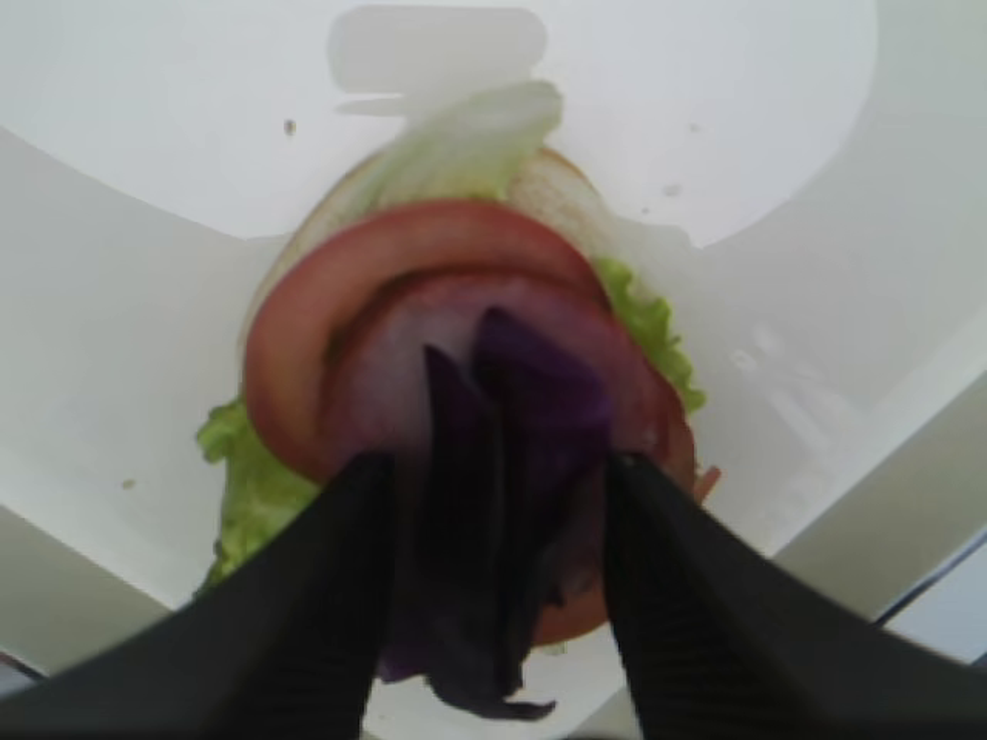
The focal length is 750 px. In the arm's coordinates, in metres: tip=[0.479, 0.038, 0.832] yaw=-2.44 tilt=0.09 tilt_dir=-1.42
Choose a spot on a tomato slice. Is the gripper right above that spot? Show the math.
Tomato slice: at (434, 235)
Going straight down, the gripper lands at: (501, 509)
Error right in the image ~ -0.009 m
Error up in the image ~ 0.043 m
Image right, in the arm's axes = (cos(yaw), sin(yaw)) = (cos(-2.44), sin(-2.44)) = (-0.764, -0.645)
Image up, in the arm's axes = (-sin(yaw), cos(yaw)) = (0.645, -0.764)
Move = error right * image right + error up * image up = -0.009 * (-0.764, -0.645) + 0.043 * (0.645, -0.764) = (0.035, -0.027) m
New position = tip + move = (0.479, 0.038) + (0.035, -0.027) = (0.514, 0.011) m
Length of the move = sqrt(0.035**2 + (-0.027)**2) = 0.044 m
Lined up (within 0.02 m)? 0.044 >= 0.02, so no
